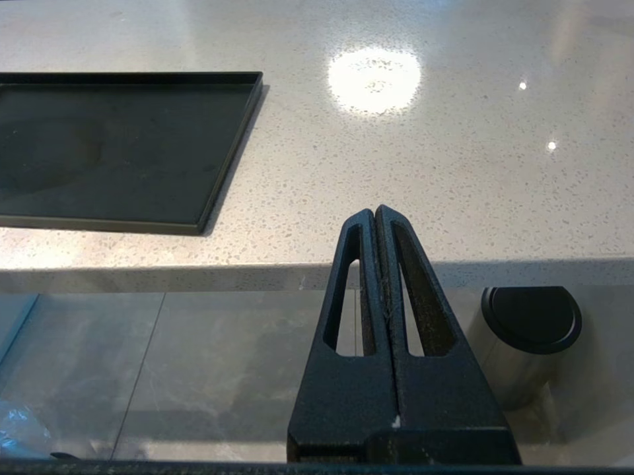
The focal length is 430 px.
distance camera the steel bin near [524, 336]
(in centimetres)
Looks like 76.0cm.

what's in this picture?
a black gripper points toward a pale speckled countertop with a dark tray on it, and a tiled floor and a bin with a black lid can be seen below.

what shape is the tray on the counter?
rectangular with a low rim

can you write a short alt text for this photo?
closed black gripper in front of a speckled counter with a dark tray.

